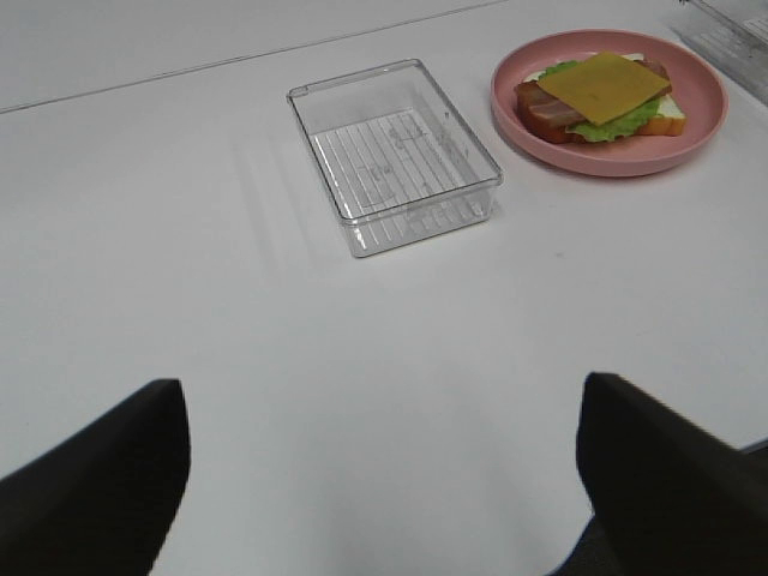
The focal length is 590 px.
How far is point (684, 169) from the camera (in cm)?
52.1
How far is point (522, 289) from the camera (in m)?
0.446
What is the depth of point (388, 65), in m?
0.566
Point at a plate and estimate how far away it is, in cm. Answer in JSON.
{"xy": [700, 95], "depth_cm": 56.0}
